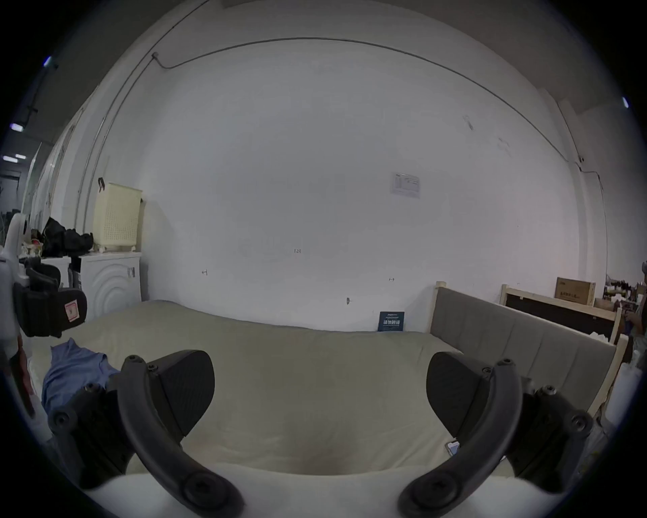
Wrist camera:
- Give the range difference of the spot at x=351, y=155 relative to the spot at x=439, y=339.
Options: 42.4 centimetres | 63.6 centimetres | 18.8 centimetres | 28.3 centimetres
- 18.8 centimetres
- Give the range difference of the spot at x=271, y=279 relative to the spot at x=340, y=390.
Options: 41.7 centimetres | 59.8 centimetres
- 59.8 centimetres
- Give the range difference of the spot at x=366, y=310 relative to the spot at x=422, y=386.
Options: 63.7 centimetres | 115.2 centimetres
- 63.7 centimetres
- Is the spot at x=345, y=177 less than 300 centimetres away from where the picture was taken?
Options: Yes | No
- Yes
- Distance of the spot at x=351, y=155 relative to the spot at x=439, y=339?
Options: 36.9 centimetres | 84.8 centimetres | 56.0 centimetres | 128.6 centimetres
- 128.6 centimetres
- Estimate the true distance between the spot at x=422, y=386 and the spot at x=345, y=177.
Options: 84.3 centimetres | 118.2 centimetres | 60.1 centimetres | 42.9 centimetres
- 118.2 centimetres
